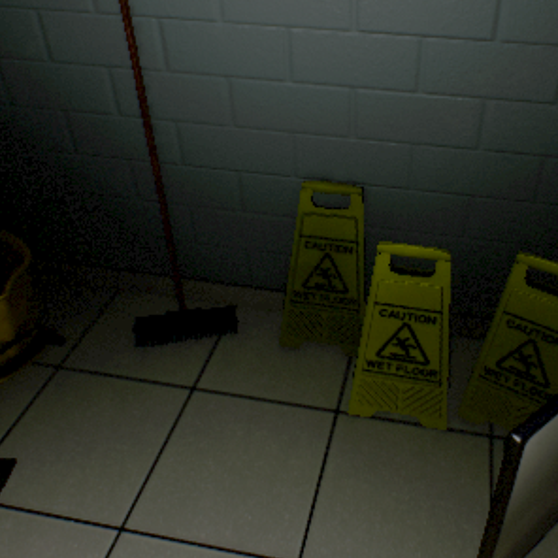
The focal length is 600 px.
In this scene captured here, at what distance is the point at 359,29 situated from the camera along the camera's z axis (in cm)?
165

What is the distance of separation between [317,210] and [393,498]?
92 cm

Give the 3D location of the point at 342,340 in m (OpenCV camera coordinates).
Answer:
(0.24, 0.21, 2.17)

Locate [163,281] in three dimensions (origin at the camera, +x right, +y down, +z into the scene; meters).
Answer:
(-0.45, 0.00, 2.49)

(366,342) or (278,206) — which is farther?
(278,206)

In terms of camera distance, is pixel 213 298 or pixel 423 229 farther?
pixel 213 298

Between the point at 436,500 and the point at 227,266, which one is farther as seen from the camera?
the point at 227,266

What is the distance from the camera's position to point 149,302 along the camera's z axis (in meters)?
2.51

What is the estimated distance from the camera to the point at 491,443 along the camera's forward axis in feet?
6.15

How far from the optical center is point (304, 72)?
1.78 m

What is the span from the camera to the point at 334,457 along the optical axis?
74.5 inches

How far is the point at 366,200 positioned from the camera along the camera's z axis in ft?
6.57

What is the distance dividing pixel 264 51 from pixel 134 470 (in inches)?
51.6

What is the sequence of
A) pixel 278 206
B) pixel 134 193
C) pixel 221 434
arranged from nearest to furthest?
pixel 221 434, pixel 278 206, pixel 134 193

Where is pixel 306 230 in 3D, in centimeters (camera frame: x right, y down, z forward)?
(10, -17, 206)

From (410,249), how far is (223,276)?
0.95 m

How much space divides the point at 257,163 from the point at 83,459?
1.07m

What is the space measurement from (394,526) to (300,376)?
618 millimetres

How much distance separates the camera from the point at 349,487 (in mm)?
1809

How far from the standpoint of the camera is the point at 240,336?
2.33 metres

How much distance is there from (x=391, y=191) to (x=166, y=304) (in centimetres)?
105

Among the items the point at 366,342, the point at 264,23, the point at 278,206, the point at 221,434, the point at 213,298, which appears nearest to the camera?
the point at 264,23

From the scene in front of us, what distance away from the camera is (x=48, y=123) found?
7.14 ft
